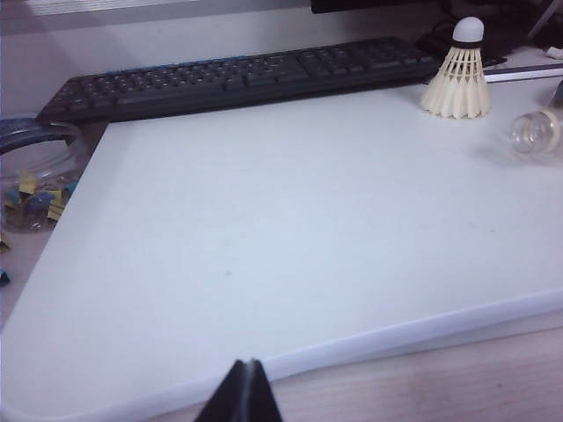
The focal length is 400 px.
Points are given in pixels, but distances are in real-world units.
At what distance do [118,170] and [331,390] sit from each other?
0.25 metres

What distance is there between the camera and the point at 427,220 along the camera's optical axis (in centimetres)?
26.7

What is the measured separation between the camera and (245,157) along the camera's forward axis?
1.155 ft

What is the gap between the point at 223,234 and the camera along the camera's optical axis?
0.877 feet

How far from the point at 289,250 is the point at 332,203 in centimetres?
5.7

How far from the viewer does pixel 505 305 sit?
208mm

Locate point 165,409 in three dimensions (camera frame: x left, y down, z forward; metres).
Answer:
(0.055, 0.087, 0.178)

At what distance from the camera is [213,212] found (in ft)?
0.94

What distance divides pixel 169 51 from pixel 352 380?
0.47 m

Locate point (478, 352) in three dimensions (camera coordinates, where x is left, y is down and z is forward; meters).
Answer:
(-0.117, 0.086, 0.248)

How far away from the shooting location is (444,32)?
1.670 ft

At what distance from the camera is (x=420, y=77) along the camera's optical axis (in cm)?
46.1

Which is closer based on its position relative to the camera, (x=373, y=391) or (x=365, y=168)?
(x=373, y=391)

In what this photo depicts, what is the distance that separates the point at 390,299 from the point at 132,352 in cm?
13.5

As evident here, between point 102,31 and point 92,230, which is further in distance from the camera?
point 102,31

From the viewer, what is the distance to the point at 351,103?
1.436 ft

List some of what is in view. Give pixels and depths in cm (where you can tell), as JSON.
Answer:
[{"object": "black keyboard", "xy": [238, 78], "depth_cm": 44.5}, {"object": "clear glass jar", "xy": [31, 171]}]

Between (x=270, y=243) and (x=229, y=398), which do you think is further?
(x=270, y=243)
